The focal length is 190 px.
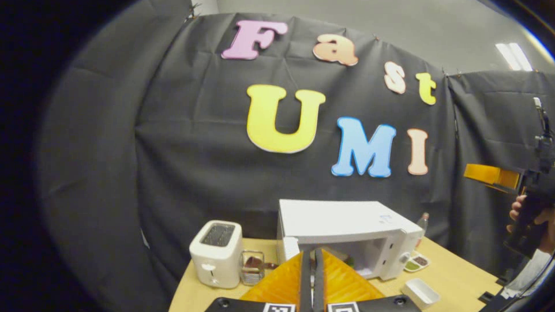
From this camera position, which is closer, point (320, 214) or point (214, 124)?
point (320, 214)

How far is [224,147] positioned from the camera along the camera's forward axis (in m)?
0.739

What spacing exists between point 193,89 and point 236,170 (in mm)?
460

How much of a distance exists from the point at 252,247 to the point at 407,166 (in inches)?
37.65

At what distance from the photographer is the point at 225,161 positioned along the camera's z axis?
739 millimetres

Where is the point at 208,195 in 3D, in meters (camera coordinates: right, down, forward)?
(-0.295, 0.181, 0.724)

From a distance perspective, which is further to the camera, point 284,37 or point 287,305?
point 284,37

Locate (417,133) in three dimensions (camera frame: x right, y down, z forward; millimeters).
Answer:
(819, -174, 862)

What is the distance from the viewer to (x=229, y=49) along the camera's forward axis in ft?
2.494

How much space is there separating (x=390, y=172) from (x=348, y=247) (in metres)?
0.542

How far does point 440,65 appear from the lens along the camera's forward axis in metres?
0.968

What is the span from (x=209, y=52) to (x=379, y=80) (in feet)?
3.010

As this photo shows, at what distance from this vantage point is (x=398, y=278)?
433mm

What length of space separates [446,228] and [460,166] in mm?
549

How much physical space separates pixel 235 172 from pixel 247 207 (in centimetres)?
17.6

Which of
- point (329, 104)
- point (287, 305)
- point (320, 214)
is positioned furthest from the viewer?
point (329, 104)

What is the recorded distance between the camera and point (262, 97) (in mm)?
775

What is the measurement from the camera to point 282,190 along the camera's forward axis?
30.80 inches

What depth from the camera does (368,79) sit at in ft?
2.729

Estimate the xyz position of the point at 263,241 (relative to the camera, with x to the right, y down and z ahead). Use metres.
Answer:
(-0.074, 0.428, 0.738)

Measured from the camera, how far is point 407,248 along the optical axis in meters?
0.408

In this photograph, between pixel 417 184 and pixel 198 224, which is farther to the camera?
pixel 417 184

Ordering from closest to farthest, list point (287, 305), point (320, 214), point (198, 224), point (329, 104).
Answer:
1. point (287, 305)
2. point (320, 214)
3. point (198, 224)
4. point (329, 104)
